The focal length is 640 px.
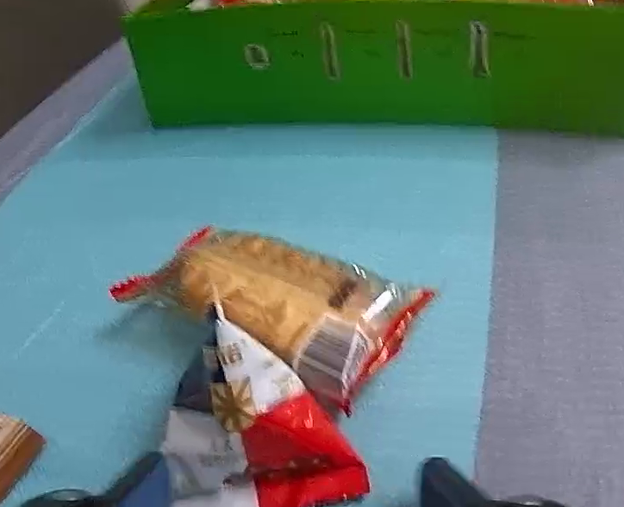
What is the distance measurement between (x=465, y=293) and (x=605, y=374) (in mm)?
58

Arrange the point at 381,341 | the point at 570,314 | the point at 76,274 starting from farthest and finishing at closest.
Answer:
1. the point at 76,274
2. the point at 570,314
3. the point at 381,341

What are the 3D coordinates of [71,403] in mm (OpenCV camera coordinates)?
(-82, 50, 204)

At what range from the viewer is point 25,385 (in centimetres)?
21.3

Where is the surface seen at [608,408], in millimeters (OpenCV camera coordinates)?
(90, 45, 176)

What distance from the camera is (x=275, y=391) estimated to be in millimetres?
160

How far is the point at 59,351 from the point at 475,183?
18.5 cm

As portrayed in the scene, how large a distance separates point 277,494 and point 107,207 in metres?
0.184

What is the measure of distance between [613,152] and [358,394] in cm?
18.4

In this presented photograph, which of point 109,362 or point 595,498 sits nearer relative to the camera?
point 595,498

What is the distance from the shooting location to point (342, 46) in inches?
11.80

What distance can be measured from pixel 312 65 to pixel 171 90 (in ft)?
0.264

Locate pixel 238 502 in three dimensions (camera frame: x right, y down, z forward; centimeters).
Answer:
(-2.0, 6.6, 16.2)

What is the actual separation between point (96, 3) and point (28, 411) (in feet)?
1.430

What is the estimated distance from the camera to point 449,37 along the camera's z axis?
0.285m

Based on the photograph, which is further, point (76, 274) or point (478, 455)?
point (76, 274)

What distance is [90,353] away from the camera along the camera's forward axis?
0.222 metres

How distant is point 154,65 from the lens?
0.328 m

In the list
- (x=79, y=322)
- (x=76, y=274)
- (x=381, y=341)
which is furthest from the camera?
(x=76, y=274)

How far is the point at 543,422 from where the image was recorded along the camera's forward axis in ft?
0.575

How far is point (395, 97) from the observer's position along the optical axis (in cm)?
31.1

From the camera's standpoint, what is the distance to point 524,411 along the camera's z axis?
0.589 feet

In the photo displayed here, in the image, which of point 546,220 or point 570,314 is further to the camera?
point 546,220
